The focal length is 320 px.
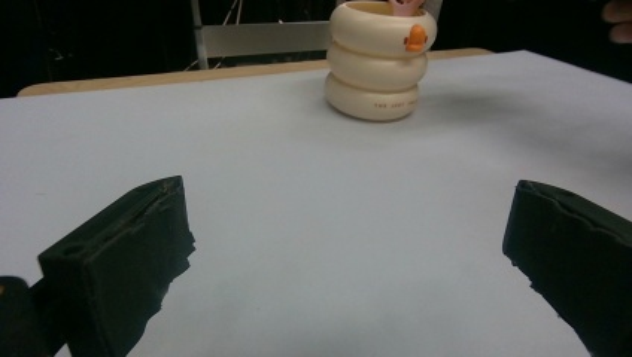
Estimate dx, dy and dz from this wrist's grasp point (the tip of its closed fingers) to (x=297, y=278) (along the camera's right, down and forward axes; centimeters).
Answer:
(-2.0, 4.7, 6.3)

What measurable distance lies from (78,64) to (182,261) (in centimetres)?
186.2

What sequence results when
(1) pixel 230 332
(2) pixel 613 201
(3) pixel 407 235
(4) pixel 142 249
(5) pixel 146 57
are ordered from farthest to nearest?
(5) pixel 146 57 → (2) pixel 613 201 → (3) pixel 407 235 → (1) pixel 230 332 → (4) pixel 142 249

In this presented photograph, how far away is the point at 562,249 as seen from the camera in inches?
2.77

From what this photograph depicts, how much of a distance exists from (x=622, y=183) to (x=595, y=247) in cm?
29.2

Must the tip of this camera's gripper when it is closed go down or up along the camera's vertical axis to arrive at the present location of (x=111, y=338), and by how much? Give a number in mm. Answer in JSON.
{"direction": "down", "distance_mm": 23}

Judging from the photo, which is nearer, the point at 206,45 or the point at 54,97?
the point at 54,97

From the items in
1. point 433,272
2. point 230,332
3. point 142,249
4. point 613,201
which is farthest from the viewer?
point 613,201

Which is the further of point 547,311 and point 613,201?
point 613,201

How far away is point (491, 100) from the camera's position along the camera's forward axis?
40.2 cm

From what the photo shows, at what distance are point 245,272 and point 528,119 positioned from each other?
0.356 metres

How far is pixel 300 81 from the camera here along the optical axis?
1.364ft

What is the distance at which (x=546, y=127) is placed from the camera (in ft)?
1.156

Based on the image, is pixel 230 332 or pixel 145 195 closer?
pixel 145 195

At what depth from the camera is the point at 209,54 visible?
165.8cm

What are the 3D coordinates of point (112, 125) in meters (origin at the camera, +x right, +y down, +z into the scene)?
(-0.188, -0.049, 0.296)

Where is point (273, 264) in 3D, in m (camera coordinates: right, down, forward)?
(-0.024, 0.048, 0.184)

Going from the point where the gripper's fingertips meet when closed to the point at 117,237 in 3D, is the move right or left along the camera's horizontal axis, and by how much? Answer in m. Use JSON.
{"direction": "left", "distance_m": 0.048}

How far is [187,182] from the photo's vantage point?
23.7 cm

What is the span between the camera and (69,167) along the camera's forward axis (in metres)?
0.243

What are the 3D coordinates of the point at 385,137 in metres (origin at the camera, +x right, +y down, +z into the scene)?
(0.066, -0.039, 0.309)

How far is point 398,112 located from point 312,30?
1.667 meters

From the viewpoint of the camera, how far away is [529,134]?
1.098 ft

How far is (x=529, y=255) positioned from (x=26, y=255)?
23.7 centimetres

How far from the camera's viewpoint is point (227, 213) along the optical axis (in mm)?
214

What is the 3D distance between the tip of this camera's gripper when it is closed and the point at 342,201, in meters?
0.117

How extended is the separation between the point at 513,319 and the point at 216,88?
0.353m
